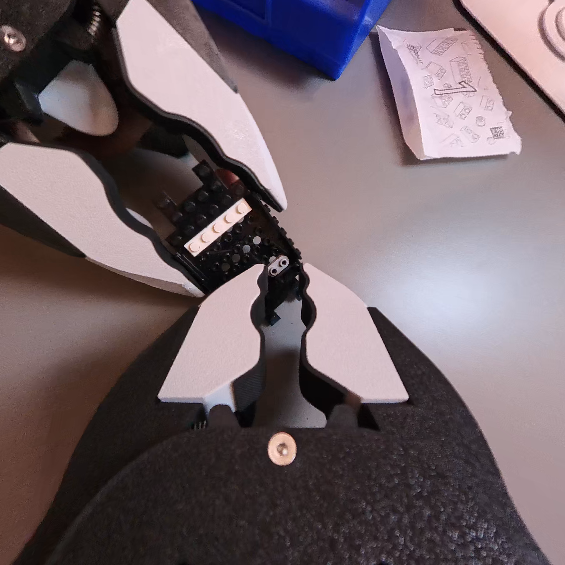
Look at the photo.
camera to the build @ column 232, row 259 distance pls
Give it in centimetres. Somewhere near 13.4 cm.
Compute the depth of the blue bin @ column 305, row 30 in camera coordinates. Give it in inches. Estimated at 6.6 in.
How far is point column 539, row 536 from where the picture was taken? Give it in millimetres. Point column 539, row 536 sits about 146 mm away.
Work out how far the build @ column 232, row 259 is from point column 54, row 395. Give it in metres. Just about 0.130 m.
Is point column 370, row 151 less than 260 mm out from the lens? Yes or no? Yes
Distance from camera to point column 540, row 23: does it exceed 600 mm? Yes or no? No
